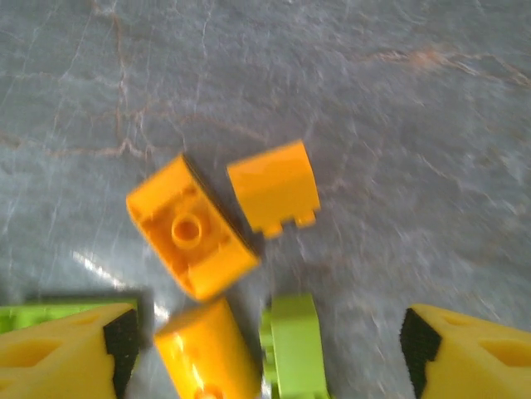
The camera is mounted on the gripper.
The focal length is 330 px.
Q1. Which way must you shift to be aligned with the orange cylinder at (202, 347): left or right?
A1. Left

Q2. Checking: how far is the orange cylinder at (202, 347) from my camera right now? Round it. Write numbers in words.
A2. Thirteen centimetres

